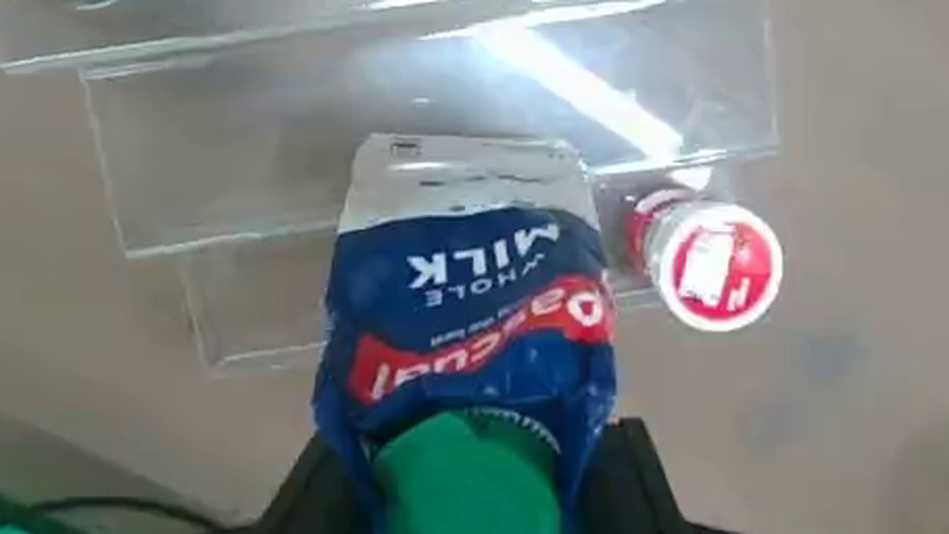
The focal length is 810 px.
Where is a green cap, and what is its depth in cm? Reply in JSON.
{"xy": [464, 478], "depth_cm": 11.7}
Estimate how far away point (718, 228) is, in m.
0.342
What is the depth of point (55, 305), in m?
0.427
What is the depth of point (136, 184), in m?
0.333
